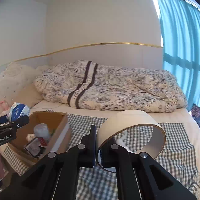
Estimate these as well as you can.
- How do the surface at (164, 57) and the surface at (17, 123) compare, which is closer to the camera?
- the surface at (17, 123)
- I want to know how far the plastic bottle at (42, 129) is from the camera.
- approximately 30.9 cm
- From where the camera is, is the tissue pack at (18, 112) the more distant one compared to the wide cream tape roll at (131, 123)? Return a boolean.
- true
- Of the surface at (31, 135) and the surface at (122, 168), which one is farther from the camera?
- the surface at (31, 135)
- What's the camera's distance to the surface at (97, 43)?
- approximately 126.8 cm
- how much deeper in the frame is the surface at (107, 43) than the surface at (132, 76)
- approximately 32.2 cm
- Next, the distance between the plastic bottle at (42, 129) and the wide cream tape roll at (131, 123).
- approximately 35.3 cm
